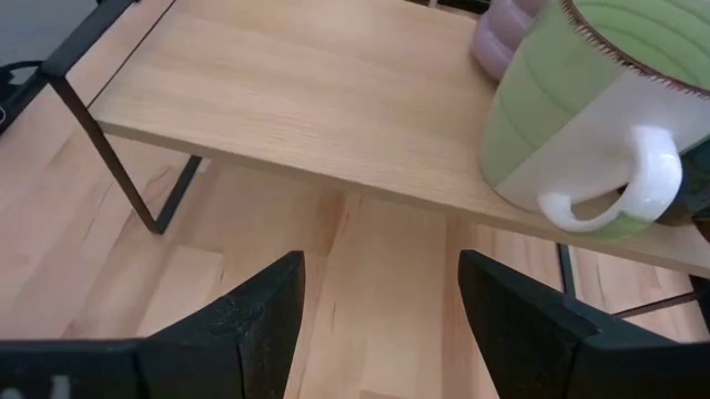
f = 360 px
1. Tell me: the point at (301,90) or the point at (302,277), which is nearer the camera?
Going with the point at (302,277).
2. does the point at (204,146) sit closer to the lens than the green mug at (577,123) does
Reply YES or NO.
NO
3. Need depth of the point at (660,30) from the camera.
Around 6.8 inches.
4. What's the distance to the point at (610,282) from the camera position?
Roughly 14.5 inches from the viewpoint.
5. Tell me the distance between the camera and the point at (541,124).
Looks like 6.3 inches.
6. the depth at the point at (515,192)?
Estimated at 8.0 inches.
7. How much is the distance from the green mug at (577,123) to the point at (610,282)?
~12.1 inches
